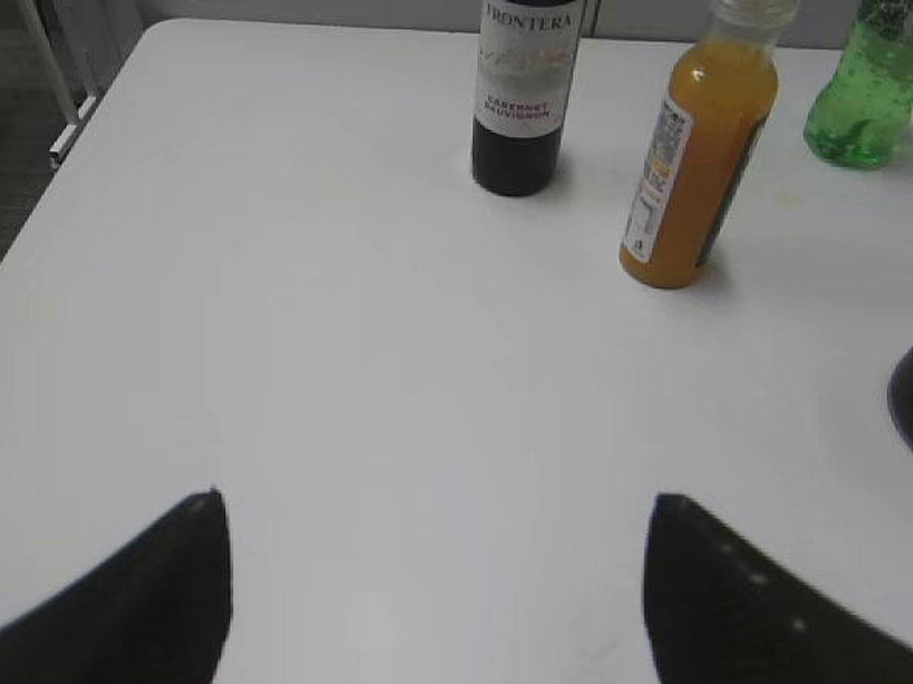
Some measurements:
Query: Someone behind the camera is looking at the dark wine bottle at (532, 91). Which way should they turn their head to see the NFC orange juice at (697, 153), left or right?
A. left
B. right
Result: B
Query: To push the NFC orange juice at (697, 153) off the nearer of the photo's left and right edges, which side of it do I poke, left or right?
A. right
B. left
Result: B
